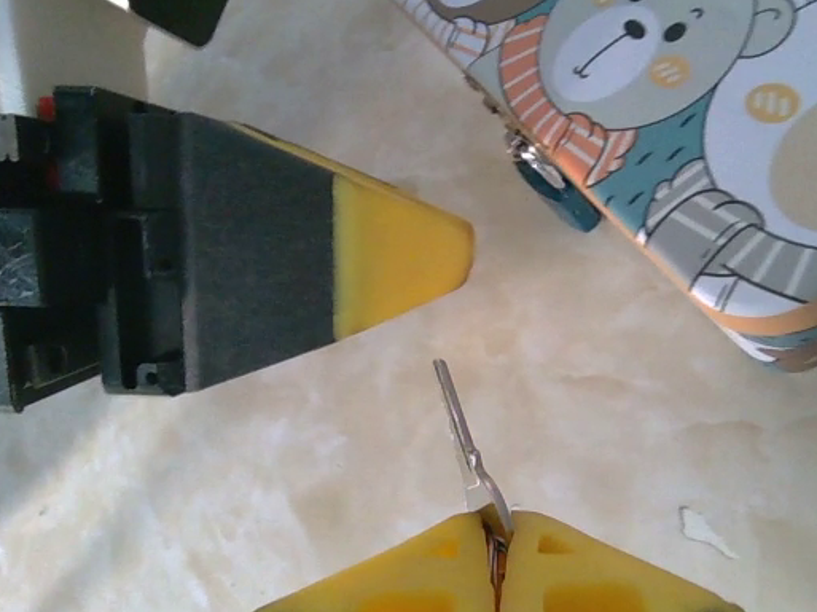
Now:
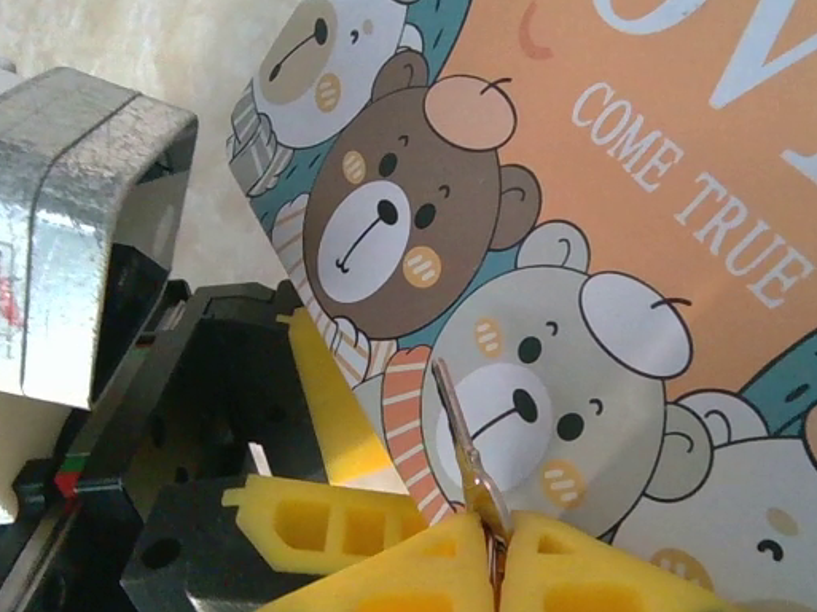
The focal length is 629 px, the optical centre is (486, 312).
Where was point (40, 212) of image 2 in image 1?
out of view
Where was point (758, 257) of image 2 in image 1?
out of view
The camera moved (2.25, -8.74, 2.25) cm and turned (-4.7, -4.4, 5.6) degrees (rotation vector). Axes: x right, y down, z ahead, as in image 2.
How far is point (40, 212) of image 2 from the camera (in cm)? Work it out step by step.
Match in image 1: out of view, so can't triangulate
Depth ≈ 8.3 cm
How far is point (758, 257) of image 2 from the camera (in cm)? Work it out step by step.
Match in image 1: out of view, so can't triangulate
Depth ≈ 7.8 cm
